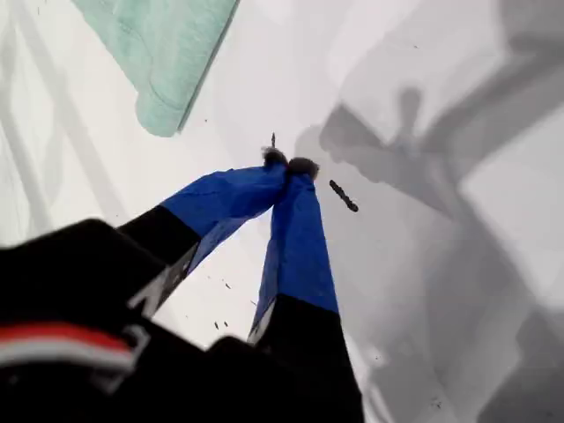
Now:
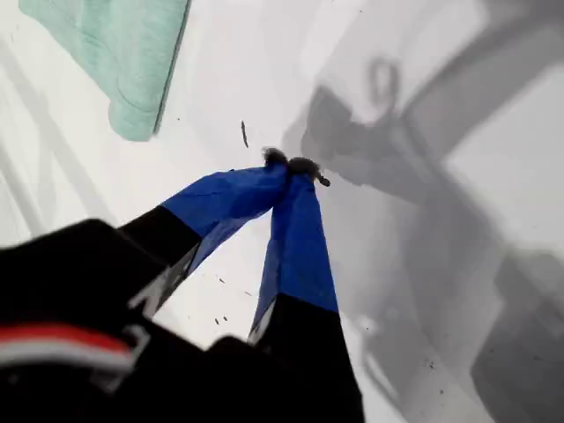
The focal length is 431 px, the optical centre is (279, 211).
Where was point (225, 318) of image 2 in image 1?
[226, 324]
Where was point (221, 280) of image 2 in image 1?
[227, 285]
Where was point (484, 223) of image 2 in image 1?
[515, 275]
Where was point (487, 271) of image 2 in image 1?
[511, 323]
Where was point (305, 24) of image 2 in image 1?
[355, 48]
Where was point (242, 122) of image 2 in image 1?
[273, 135]
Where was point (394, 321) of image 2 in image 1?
[405, 356]
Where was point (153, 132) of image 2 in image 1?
[178, 128]
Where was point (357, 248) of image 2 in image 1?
[377, 278]
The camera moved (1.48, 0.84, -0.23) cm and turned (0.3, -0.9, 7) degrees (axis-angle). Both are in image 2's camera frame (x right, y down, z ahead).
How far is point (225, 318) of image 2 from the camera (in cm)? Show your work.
In image 1: (226, 324)
Lens distortion: small
Corrected for the turn = (226, 324) rotated by (-0.3, 0.9, -7) degrees = (247, 331)
Disparity in x = 247 − 225 = 22 px
Pixels from centre = 247 − 279 = -32 px
Depth = (focal length × move right − pixels from centre × move ahead) / disparity = (431 × 1.48 − (-32) × (-0.23)) / 22 = (637.88 − 7.36) / 22 = 630.52 / 22 = 28.7 cm
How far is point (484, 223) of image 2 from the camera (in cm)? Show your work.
In image 1: (515, 275)
Lens distortion: small
Corrected for the turn = (515, 275) rotated by (-0.3, 0.9, -7) degrees = (530, 248)
Disparity in x = 530 − 484 = 46 px
Pixels from centre = 530 − 279 = 251 px
Depth = (focal length × move right − pixels from centre × move ahead) / disparity = (431 × 1.48 − 251 × (-0.23)) / 46 = (637.88 − (-57.73)) / 46 = 695.61 / 46 = 15.1 cm
